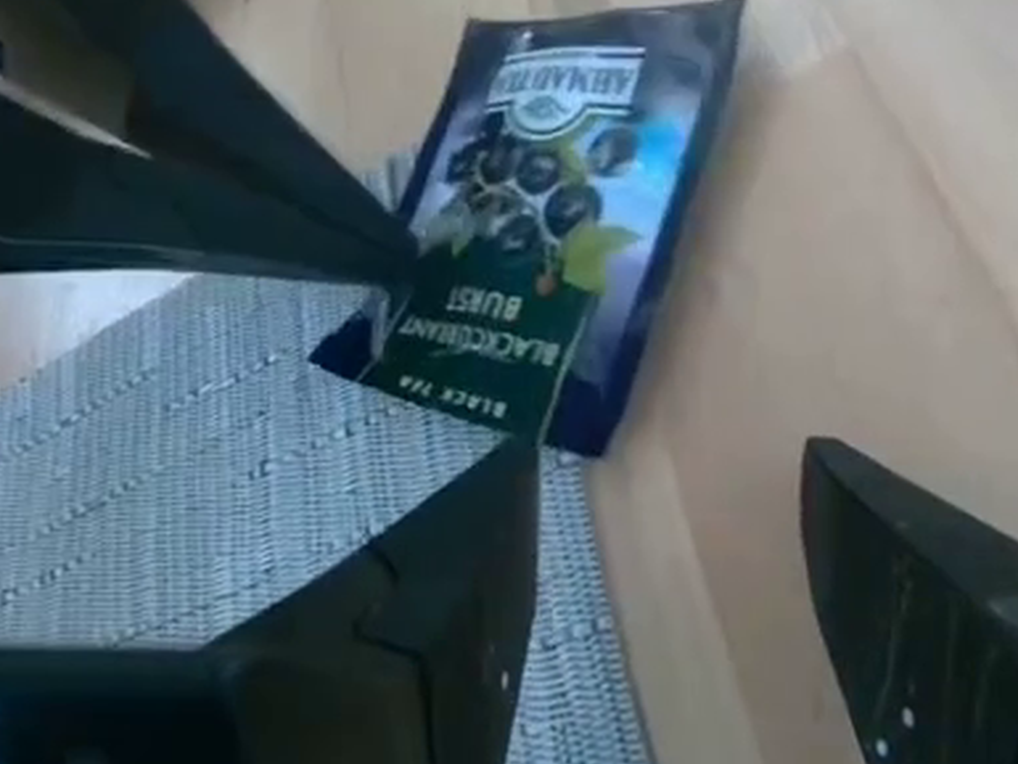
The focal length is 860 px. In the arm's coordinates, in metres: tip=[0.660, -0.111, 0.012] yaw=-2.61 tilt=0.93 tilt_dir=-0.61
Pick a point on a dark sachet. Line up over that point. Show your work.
Dark sachet: at (561, 157)
Going straight down, the gripper lands at: (701, 509)
Gap right in the picture ~ -0.016 m
Gap up in the picture ~ 0.057 m
Picture right, in the arm's axes = (cos(yaw), sin(yaw)) = (cos(-2.61), sin(-2.61)) = (-0.862, -0.507)
Picture up, in the arm's axes = (-sin(yaw), cos(yaw)) = (0.507, -0.862)
Move = gap right * picture right + gap up * picture up = -0.016 * (-0.862, -0.507) + 0.057 * (0.507, -0.862) = (0.043, -0.041) m
New position = tip + move = (0.660, -0.111) + (0.043, -0.041) = (0.703, -0.152) m
Distance to move = sqrt(0.043**2 + (-0.041)**2) = 0.059 m
Lined up already (within 0.02 m)? 0.059 >= 0.02, so no
